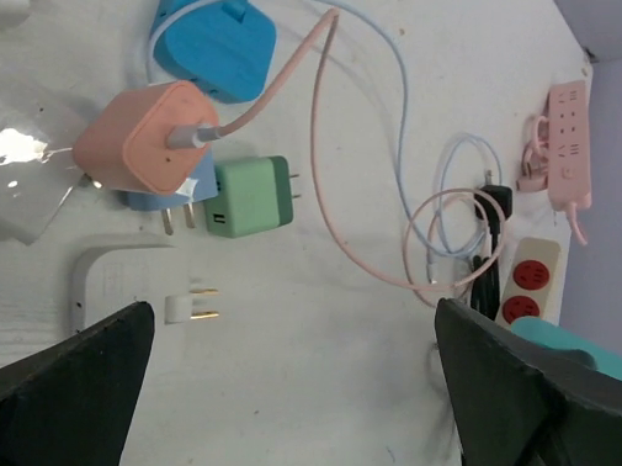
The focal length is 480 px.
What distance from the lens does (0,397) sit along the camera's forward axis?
7.9 cm

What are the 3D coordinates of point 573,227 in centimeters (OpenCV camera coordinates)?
(30.7, -0.6, 55.1)

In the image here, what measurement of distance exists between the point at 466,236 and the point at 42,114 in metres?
0.418

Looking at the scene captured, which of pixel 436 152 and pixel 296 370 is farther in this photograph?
pixel 436 152

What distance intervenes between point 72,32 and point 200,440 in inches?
8.88

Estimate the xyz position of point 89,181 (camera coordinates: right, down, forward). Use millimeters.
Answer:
(-103, -24, 225)

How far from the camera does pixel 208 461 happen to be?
0.288 metres

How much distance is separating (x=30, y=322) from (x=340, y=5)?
0.264 meters

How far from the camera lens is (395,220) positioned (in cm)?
40.6

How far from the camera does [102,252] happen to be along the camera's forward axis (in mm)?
224

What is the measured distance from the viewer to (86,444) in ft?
0.340

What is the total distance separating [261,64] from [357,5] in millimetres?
123

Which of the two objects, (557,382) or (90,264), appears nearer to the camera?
(557,382)

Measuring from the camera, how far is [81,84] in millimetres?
219

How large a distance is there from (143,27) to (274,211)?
0.377ft

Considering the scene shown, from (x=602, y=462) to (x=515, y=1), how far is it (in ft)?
1.972

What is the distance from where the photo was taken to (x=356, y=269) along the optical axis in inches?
14.69

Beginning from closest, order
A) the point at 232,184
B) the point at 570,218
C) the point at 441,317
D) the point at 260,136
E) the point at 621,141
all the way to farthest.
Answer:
the point at 441,317 < the point at 232,184 < the point at 260,136 < the point at 570,218 < the point at 621,141

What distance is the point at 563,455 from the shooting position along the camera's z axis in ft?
0.239

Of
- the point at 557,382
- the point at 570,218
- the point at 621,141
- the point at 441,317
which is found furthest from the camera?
the point at 621,141

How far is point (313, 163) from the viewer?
0.324 meters

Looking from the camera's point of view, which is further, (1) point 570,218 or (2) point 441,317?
(1) point 570,218

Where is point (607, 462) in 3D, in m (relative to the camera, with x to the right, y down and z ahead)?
(0.039, 0.030, 0.062)
